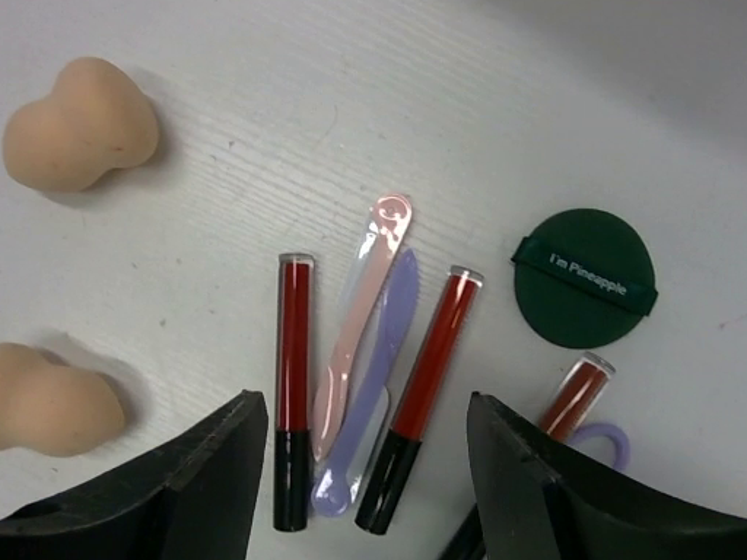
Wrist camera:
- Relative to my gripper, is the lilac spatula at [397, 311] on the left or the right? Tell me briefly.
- Right, judging by the image.
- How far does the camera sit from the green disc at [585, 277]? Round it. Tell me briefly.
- Somewhere near 21 cm.
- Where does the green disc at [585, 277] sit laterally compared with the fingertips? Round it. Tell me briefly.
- That's 8 cm to the right.
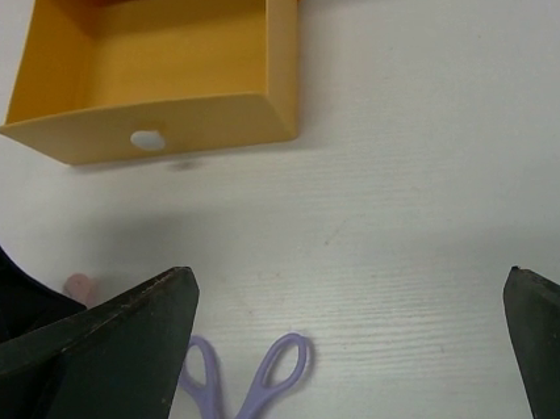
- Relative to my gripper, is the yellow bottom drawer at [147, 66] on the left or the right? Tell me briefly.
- Left, judging by the image.
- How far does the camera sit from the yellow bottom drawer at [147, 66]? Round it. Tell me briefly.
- Somewhere near 40 cm.
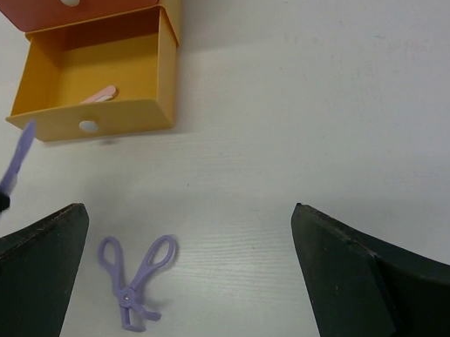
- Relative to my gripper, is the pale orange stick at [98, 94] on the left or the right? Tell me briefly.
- Left, judging by the image.
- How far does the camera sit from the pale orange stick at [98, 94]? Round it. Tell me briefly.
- Somewhere near 44 cm.
